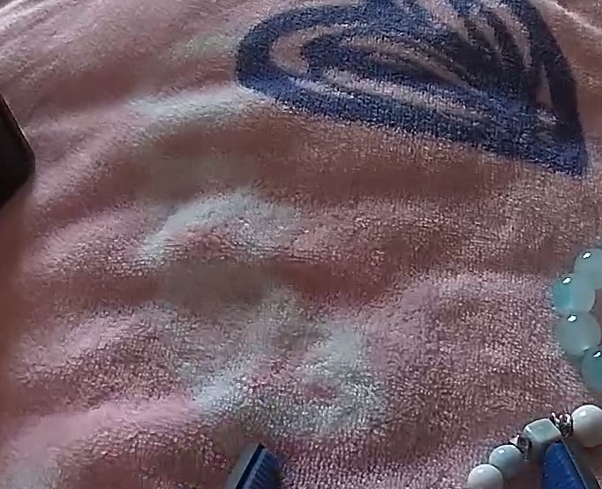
Range to the spot at 422,213 (m)? Answer in a sentence.
Answer:
Measured from the camera, the spot at 422,213 is 0.149 m away.
Compute the depth of the spot at 560,184 in camera coordinates. Give it in m. Answer in a sentence.
Answer:
The spot at 560,184 has a depth from the camera of 0.152 m.
From where the camera sits, does the spot at 513,19 lie nearer than the spot at 206,388? True or false?
Answer:
false
depth of the spot at 302,462
Give it in m. Answer in a sentence.
Answer:
Along the camera's viewing axis, the spot at 302,462 is 0.116 m out.
Distance of the spot at 206,388 relative to the spot at 302,462 (m)? Answer in a sentence.
Answer:
From the spot at 302,462 to the spot at 206,388 it is 0.030 m.
Would the spot at 431,387 be more than 0.07 m from the camera in this shot? True or false?
Answer:
true
Tell me the distance from the camera to the spot at 573,236. Give it in m. Answer in a sentence.
Answer:
Relative to the camera, the spot at 573,236 sits at a depth of 0.142 m.
What is the direct line distance between the spot at 422,213 and the spot at 573,236 (m)? Answer in a sentence.
Answer:
The 3D distance between the spot at 422,213 and the spot at 573,236 comes to 0.045 m.
